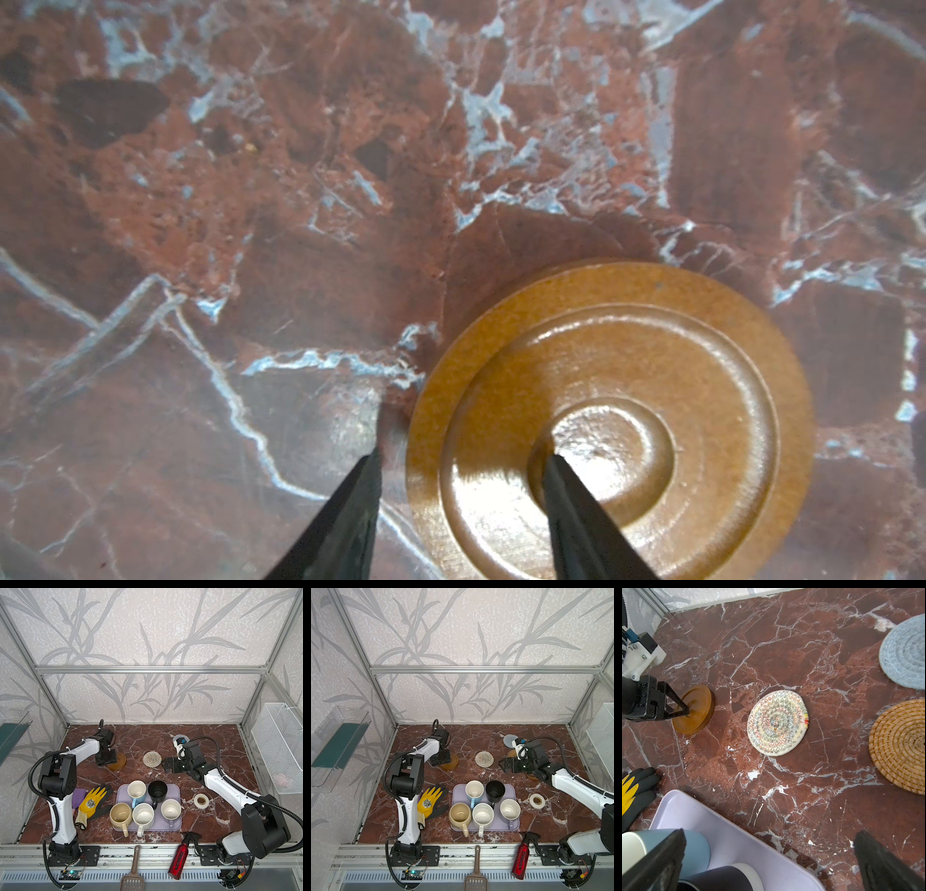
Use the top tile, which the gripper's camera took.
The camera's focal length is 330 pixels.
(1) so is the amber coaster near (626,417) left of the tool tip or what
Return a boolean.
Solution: false
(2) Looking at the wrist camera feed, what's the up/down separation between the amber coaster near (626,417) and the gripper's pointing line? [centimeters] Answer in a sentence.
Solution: Looking through the wrist camera, the vertical separation between the gripper's forward line and the amber coaster near (626,417) is 2.0 cm up.
